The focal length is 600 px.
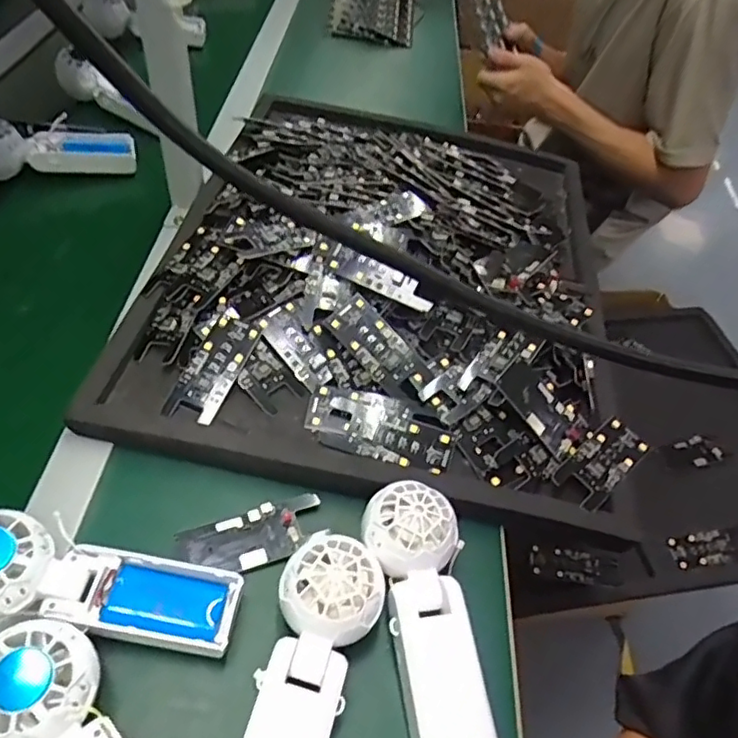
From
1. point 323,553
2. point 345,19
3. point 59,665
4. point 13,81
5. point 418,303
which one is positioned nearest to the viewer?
point 59,665

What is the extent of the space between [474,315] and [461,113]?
525 millimetres

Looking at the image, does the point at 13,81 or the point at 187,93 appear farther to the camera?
the point at 13,81

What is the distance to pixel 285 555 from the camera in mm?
410

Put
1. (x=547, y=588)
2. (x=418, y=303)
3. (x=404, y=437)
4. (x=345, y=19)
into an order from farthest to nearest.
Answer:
1. (x=345, y=19)
2. (x=547, y=588)
3. (x=418, y=303)
4. (x=404, y=437)

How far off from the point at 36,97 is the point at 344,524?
0.691 meters

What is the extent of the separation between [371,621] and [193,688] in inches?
4.47

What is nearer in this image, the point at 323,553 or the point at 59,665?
the point at 59,665

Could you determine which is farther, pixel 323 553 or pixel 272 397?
pixel 272 397

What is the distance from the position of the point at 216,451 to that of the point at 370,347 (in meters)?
0.152

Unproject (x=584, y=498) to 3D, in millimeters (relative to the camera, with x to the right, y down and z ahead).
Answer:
(162, 97, 447)

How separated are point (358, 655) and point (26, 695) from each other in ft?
0.597

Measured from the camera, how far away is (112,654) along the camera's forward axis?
0.361 meters

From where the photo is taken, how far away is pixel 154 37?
0.508 metres

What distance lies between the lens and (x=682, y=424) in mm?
784

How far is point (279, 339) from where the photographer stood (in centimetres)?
50.4

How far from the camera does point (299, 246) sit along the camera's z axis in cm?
53.1

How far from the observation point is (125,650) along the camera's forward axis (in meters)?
0.363

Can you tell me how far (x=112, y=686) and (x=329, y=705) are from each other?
5.14 inches

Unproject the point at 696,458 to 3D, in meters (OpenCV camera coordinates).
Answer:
(0.426, 0.116, 0.773)

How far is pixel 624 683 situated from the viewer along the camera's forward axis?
1.246 feet

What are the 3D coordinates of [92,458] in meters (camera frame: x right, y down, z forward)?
(-0.208, 0.067, 0.448)

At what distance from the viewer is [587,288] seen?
23.44 inches
